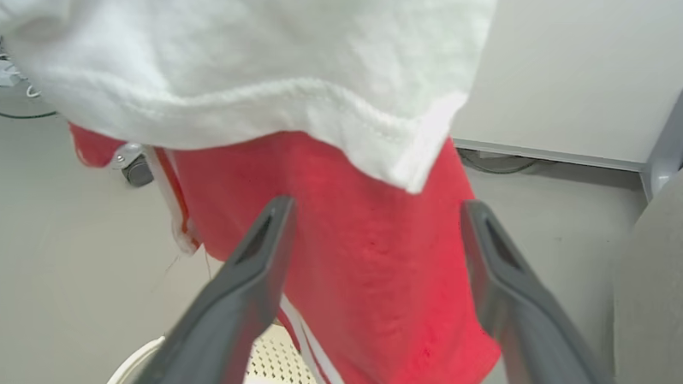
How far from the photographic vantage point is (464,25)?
7.8 centimetres

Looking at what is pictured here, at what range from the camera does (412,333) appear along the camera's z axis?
136 millimetres

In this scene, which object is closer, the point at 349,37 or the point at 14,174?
the point at 349,37

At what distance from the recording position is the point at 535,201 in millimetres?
722

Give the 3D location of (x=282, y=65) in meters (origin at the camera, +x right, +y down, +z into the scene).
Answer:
(-0.012, -0.027, 0.090)

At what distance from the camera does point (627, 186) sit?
2.339ft

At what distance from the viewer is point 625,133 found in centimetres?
61.9

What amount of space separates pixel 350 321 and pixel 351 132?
71 millimetres

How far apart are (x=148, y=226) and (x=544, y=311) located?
0.818m

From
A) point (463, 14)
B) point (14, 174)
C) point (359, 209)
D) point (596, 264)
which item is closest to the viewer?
point (463, 14)

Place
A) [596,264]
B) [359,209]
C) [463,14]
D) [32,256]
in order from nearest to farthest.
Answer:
1. [463,14]
2. [359,209]
3. [596,264]
4. [32,256]

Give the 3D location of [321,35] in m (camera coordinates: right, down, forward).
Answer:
(-0.004, -0.032, 0.086)

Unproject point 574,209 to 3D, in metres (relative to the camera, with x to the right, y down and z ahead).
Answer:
(0.408, 0.032, 0.696)

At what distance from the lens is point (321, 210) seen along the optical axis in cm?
11.7

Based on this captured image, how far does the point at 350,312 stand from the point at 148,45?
93 millimetres

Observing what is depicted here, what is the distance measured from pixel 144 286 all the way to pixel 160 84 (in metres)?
0.690

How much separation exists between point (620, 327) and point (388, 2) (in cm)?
46.3

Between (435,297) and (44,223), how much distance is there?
0.913 m

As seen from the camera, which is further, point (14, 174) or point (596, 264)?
point (14, 174)

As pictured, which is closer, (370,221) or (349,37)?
(349,37)

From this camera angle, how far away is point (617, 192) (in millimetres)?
709

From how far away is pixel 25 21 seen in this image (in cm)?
8.2

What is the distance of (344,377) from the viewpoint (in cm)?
16.1
